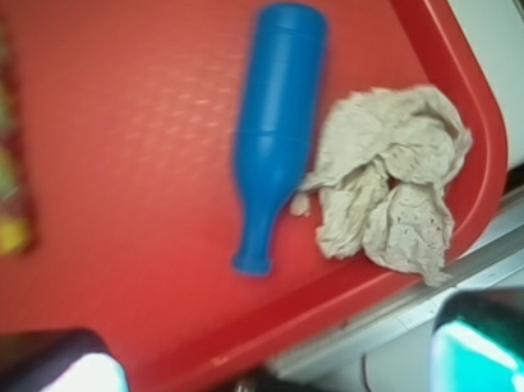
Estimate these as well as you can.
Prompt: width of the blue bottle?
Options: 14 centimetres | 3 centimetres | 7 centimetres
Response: 3 centimetres

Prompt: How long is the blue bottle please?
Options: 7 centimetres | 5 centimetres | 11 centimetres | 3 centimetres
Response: 11 centimetres

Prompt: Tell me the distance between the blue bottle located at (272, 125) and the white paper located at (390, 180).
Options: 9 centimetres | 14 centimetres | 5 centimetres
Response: 5 centimetres

